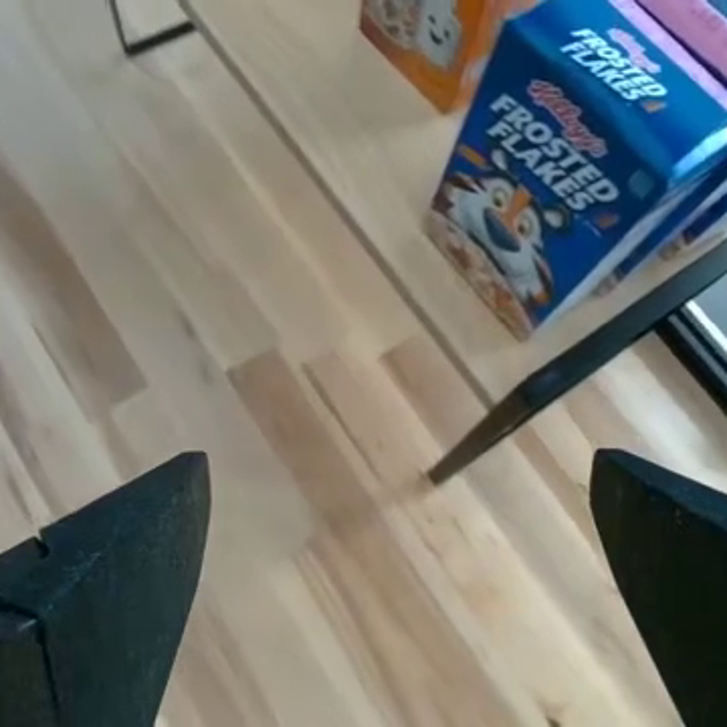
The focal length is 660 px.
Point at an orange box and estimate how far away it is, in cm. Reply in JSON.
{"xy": [435, 37], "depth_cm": 30.2}
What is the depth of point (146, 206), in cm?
46.7
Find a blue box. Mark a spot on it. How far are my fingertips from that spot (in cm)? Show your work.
Where the fingertips would meet: at (410, 475), depth ≈ 10.9 cm
Blue box: at (604, 124), depth ≈ 19.0 cm
Ahead = object depth − fingertip depth = 19.0 − 10.9 = 8.1 cm
Right of the fingertips ≈ 6.5 cm
Down from the fingertips ≈ -8.8 cm
Straight-line distance = √(ahead² + right² + down²) = √(8.1² + 6.5² + (-8.8)²) = 13.6 cm
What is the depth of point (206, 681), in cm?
36.6
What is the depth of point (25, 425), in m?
0.41
